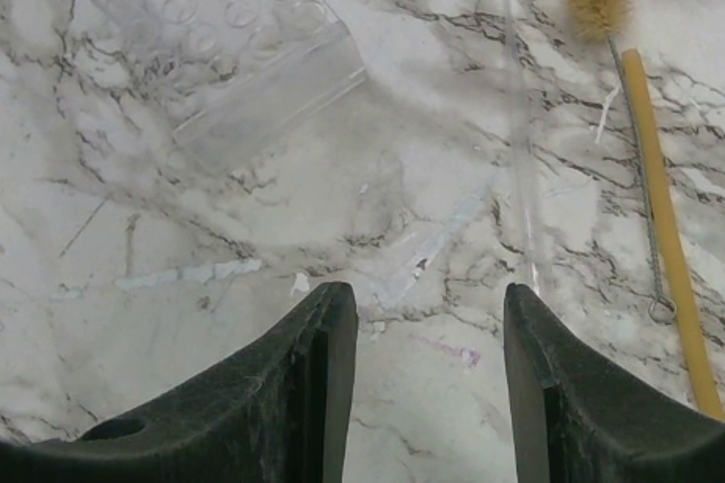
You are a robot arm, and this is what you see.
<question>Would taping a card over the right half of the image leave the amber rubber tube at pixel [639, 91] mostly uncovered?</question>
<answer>No.</answer>
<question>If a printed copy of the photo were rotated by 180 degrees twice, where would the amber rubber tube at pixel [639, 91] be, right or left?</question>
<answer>Right.</answer>
